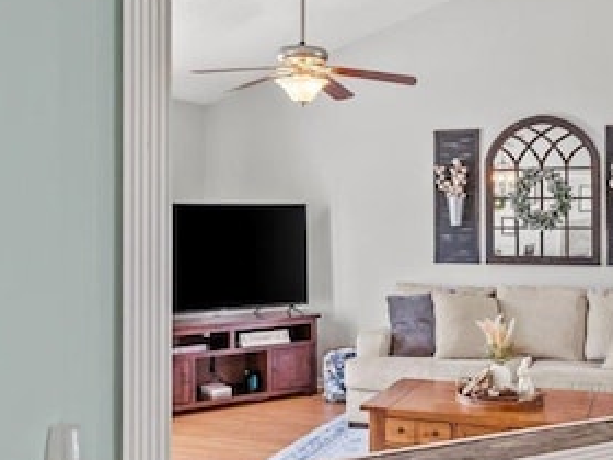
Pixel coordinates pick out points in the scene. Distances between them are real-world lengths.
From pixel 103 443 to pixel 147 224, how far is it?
26cm

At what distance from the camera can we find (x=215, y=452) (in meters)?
5.05

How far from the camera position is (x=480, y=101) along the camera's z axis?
617cm

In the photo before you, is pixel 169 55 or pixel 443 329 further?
pixel 443 329

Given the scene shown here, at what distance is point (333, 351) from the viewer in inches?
258

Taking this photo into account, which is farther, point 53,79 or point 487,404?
point 487,404

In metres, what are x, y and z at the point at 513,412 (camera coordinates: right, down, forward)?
(0.92, 0.81, 3.69)

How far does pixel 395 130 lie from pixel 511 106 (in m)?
0.93

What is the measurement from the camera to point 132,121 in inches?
40.3

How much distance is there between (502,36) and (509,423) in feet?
11.2

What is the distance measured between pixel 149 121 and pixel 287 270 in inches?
219

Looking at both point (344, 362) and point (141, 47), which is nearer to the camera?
point (141, 47)

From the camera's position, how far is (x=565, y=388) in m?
4.76

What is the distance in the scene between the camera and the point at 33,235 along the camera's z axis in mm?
914

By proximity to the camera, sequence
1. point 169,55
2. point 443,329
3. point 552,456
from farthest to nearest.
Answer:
point 443,329
point 552,456
point 169,55

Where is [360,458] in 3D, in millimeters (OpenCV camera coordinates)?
(84, 350, 1301)

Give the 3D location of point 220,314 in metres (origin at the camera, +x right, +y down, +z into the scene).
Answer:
(-0.63, 0.63, 6.49)

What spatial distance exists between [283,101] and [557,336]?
2.94m

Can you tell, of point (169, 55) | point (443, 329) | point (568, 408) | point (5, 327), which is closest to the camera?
point (5, 327)

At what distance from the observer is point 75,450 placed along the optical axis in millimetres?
934

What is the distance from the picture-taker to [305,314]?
22.0 feet

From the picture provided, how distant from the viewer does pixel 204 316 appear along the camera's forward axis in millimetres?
6413

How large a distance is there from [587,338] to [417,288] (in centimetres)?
131
